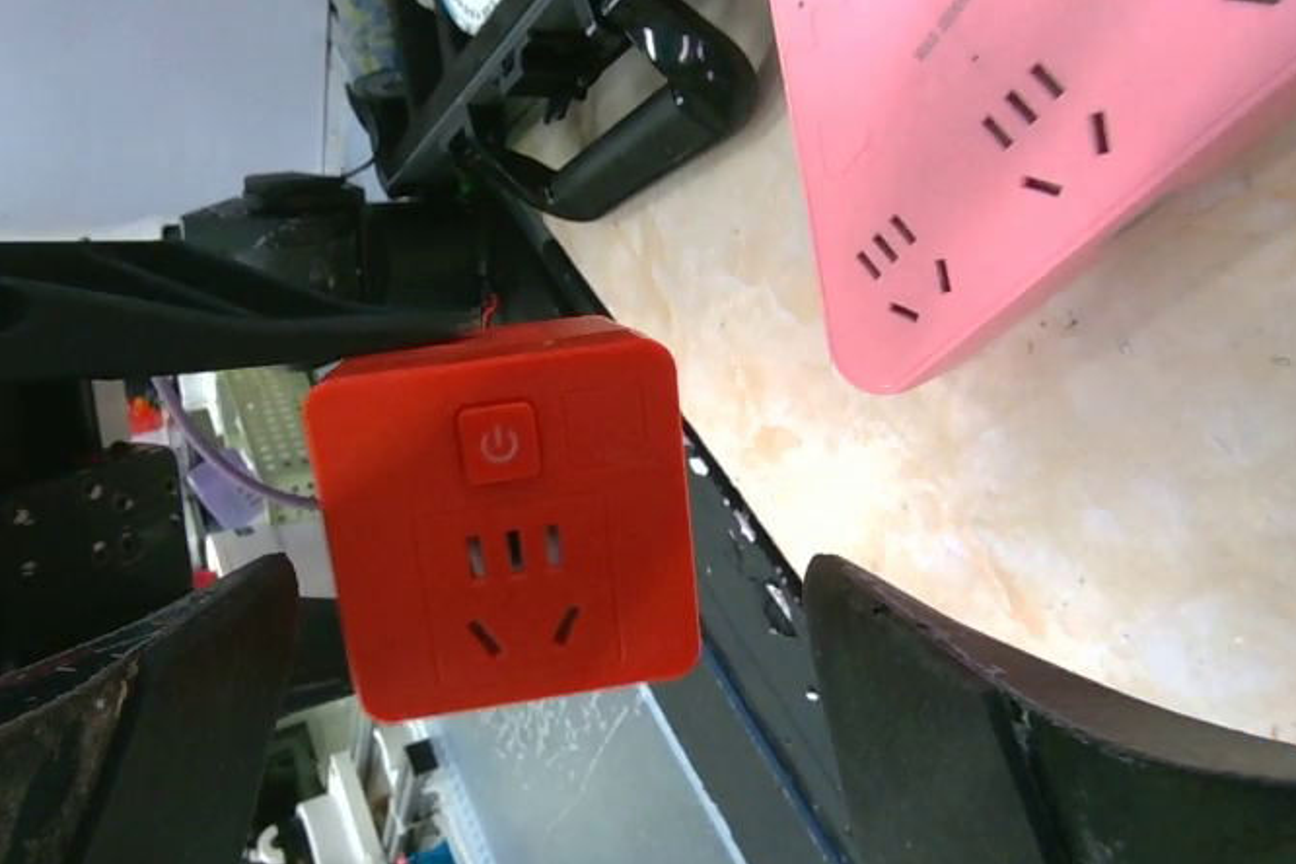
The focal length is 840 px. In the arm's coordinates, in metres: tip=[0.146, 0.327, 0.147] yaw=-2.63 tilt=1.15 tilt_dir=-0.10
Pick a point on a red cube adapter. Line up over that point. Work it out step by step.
Red cube adapter: pixel (497, 438)
Going straight down, the gripper lands at: (552, 569)
Offset right in the image ≈ 0.007 m (as if seen from straight overhead; perspective puts the point's pixel left of the landing spot)
Offset up in the image ≈ 0.028 m
Image right, in the arm's axes = (cos(yaw), sin(yaw)) = (cos(-2.63), sin(-2.63)) = (-0.872, -0.490)
Image up, in the arm's axes = (-sin(yaw), cos(yaw)) = (0.490, -0.872)
Move = offset right × image right + offset up × image up = 0.007 × (-0.872, -0.490) + 0.028 × (0.490, -0.872) = (0.008, -0.028) m
Goal = tip + move = (0.146, 0.327) + (0.008, -0.028) = (0.154, 0.299) m
Length of the move = √(0.008² + (-0.028)²) = 0.029 m
Lined up before moving (within 0.02 m)? 0.029 ≥ 0.02, so no
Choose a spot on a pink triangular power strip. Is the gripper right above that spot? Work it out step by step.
Pink triangular power strip: pixel (1012, 106)
Going straight down, the gripper lands at: (552, 569)
Offset right in the image ≈ 0.009 m
Offset up in the image ≈ 0.081 m
Image right, in the arm's axes = (cos(yaw), sin(yaw)) = (cos(-2.63), sin(-2.63)) = (-0.872, -0.490)
Image up, in the arm's axes = (-sin(yaw), cos(yaw)) = (0.490, -0.872)
Move = offset right × image right + offset up × image up = 0.009 × (-0.872, -0.490) + 0.081 × (0.490, -0.872) = (0.032, -0.075) m
Goal = tip + move = (0.146, 0.327) + (0.032, -0.075) = (0.178, 0.252) m
Length of the move = √(0.032² + (-0.075)²) = 0.082 m
Lined up (within 0.02 m)? 0.082 ≥ 0.02, so no
